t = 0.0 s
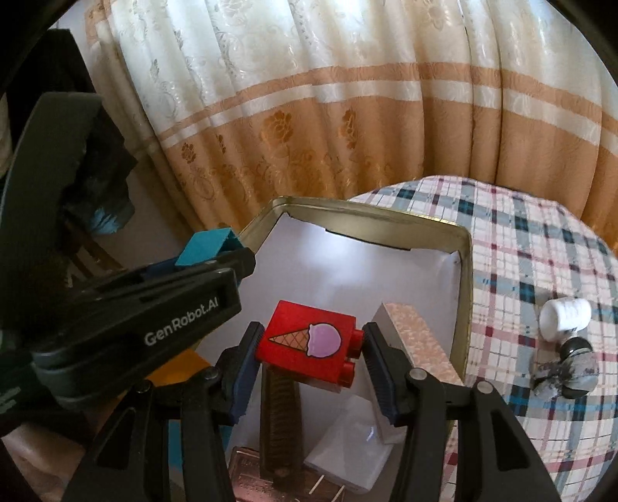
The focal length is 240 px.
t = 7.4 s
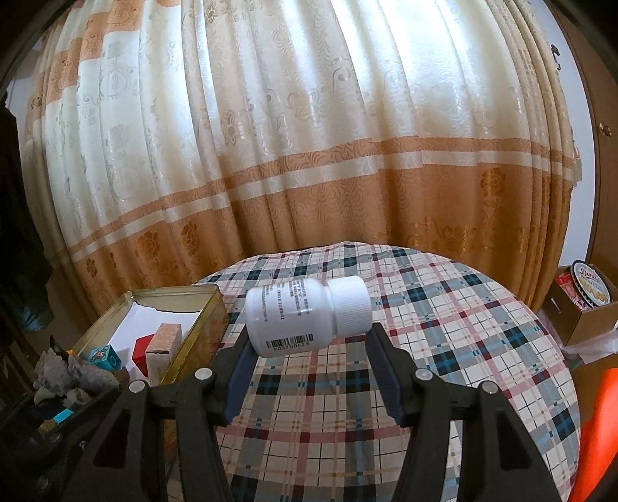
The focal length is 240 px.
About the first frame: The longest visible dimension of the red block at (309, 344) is 4.4 cm.
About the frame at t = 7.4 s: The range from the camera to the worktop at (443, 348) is 19.1 cm.
